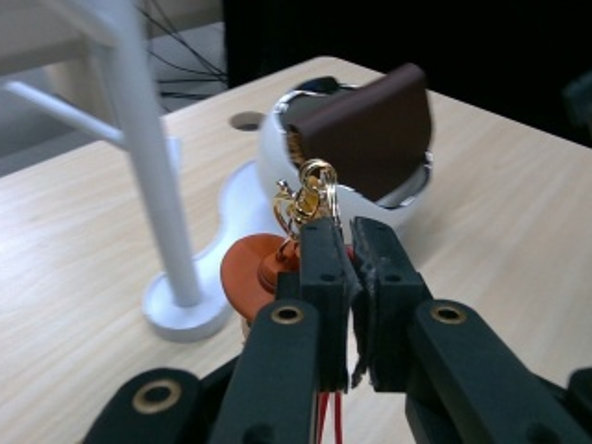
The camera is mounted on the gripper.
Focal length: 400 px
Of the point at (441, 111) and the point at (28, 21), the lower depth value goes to the point at (441, 111).
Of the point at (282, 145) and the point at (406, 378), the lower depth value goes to the point at (406, 378).
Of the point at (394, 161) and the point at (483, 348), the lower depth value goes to the point at (483, 348).
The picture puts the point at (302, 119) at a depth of 10.0 inches.
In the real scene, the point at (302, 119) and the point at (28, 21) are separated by 57.4 inches, point to point.
